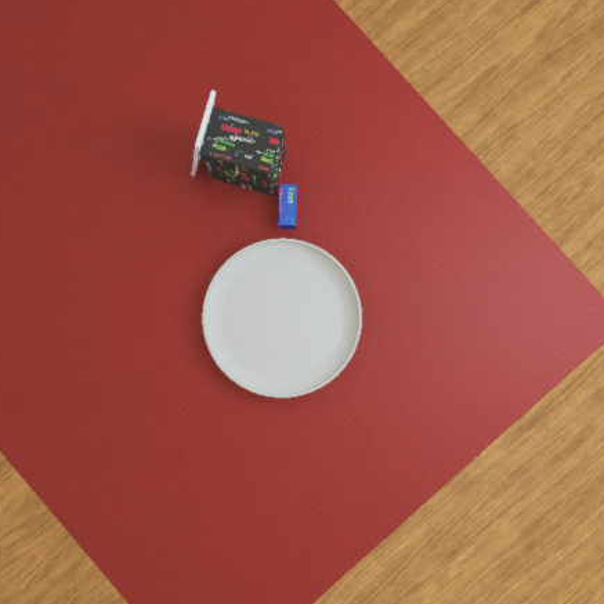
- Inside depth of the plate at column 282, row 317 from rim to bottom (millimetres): 14
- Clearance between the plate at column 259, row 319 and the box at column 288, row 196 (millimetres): 17
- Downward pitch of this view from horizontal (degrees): 84
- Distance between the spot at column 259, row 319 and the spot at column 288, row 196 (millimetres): 161
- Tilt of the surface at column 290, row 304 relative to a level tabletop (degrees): 0
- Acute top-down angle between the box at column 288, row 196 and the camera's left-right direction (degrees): 89
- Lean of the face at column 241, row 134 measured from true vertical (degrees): 90
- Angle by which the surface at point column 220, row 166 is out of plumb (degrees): 1
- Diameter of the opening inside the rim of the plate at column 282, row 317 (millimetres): 196
